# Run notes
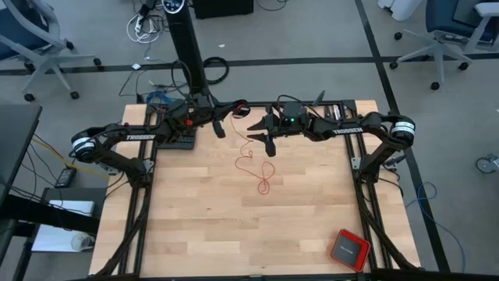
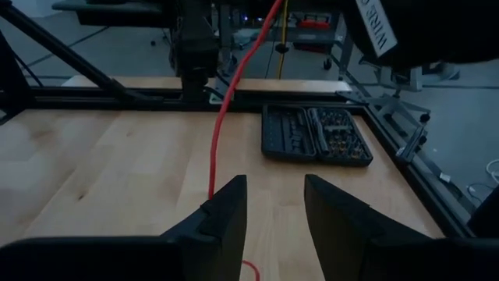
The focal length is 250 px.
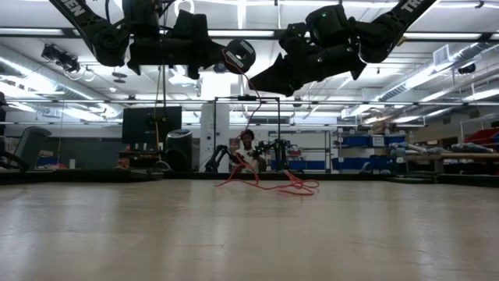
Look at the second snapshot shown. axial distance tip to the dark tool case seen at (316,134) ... 33 centimetres.
